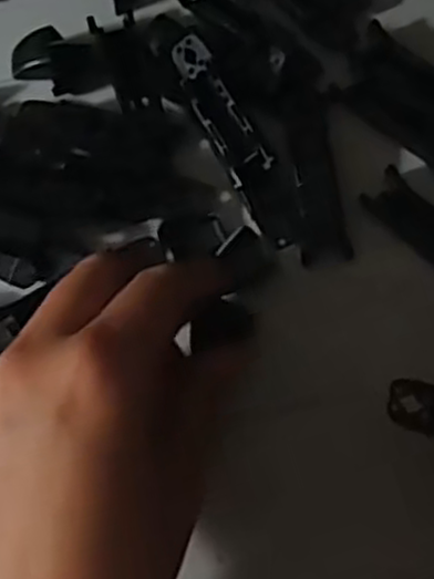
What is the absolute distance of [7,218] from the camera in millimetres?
297

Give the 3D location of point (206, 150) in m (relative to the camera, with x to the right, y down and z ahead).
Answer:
(-0.004, -0.053, 0.314)

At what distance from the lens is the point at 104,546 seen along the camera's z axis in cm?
21.0

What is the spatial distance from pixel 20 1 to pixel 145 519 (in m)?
0.226

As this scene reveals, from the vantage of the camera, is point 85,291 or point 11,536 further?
point 85,291

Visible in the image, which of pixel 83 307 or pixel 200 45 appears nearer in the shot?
pixel 83 307

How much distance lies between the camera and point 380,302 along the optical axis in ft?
0.985

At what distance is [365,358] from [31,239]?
0.126m

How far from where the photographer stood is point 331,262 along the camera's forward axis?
30.2cm

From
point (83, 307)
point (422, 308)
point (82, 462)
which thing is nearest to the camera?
point (82, 462)

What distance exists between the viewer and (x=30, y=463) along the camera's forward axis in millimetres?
212

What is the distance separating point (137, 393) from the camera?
0.220 m

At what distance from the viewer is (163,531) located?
0.734 ft

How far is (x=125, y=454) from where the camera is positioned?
0.214 m

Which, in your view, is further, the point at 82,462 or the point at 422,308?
the point at 422,308

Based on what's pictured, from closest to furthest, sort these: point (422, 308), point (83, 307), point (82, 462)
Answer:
point (82, 462), point (83, 307), point (422, 308)

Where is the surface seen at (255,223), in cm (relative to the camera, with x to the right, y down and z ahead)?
(1.4, -2.5, 30.5)

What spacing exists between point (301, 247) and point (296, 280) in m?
0.012

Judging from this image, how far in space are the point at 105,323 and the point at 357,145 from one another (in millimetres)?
138

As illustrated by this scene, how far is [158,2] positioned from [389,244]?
0.136 m

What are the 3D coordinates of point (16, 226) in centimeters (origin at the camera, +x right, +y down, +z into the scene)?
(-7.1, -2.3, 29.6)

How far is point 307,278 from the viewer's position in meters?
0.303

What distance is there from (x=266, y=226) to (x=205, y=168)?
0.033 metres
